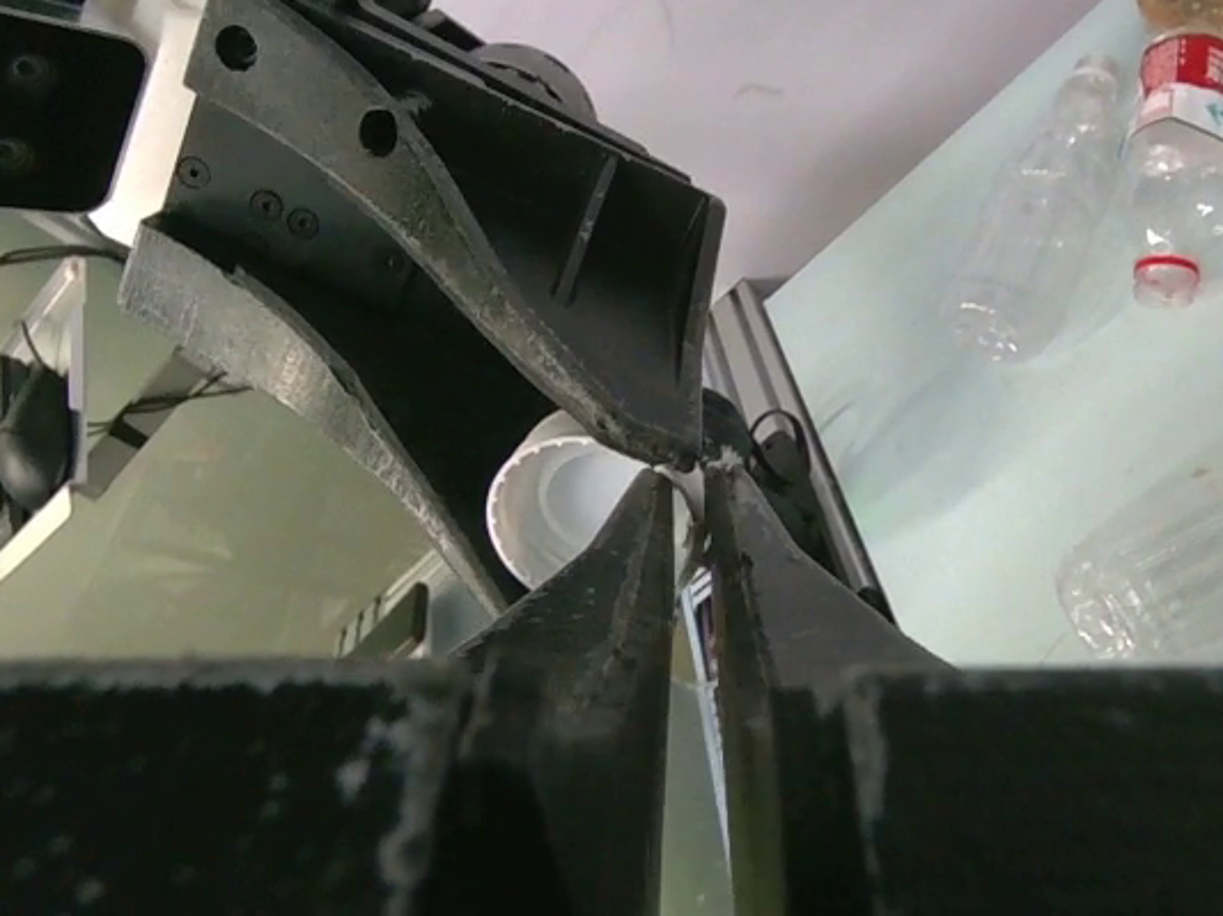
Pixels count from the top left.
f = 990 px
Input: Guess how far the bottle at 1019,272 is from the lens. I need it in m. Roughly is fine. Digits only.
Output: 0.55
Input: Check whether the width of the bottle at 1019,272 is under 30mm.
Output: no
